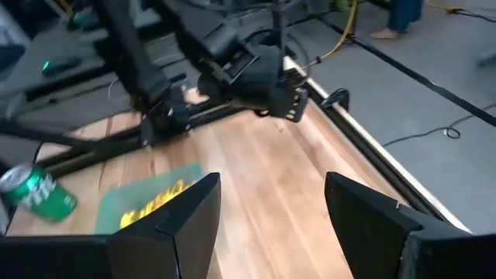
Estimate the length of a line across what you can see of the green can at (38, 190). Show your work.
Real size ~ 6.9 cm
Opposite edges: (29, 210), (46, 174)
Apparent size = sqrt((46 - 29)**2 + (210 - 174)**2) = 40 px
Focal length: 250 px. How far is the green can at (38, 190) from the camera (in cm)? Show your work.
Distance = focal length * real size / apparent size = 250 * 6.9 / 40 = 43.1 cm
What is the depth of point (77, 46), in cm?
100.7
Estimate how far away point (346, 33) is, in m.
2.415
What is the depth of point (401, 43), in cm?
230.6
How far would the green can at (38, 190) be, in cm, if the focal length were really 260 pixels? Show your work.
Distance = focal length * real size / apparent size = 260 * 6.9 / 40 = 44.9 cm
